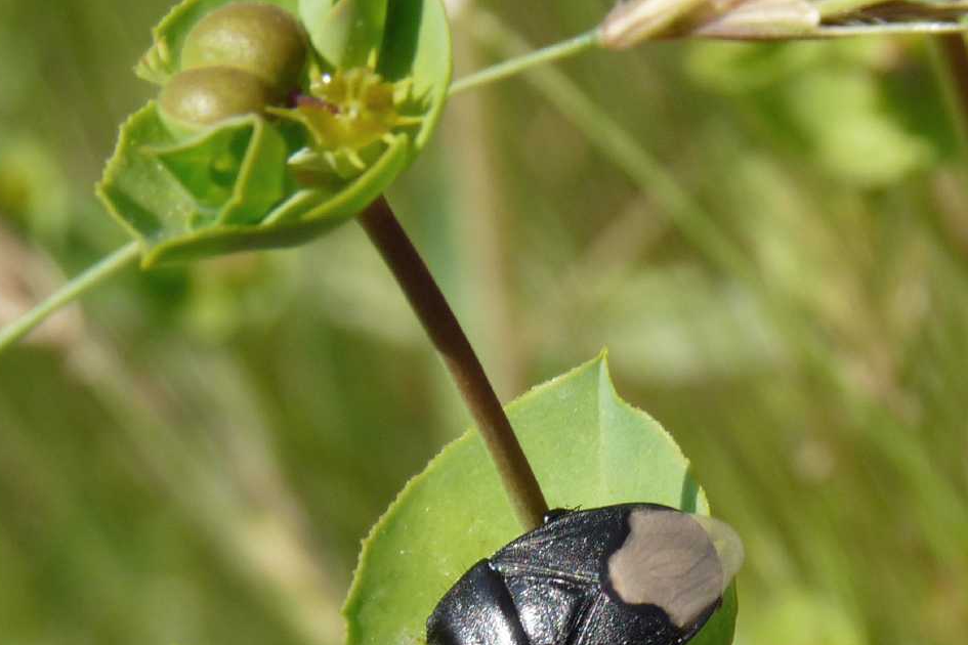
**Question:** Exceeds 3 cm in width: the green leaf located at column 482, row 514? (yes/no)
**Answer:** no

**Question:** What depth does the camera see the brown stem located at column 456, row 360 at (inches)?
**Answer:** 2.5 in

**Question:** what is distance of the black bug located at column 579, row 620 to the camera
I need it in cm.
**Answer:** 7.0 cm

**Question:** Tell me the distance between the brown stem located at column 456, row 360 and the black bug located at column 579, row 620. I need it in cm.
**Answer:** 1.0 cm

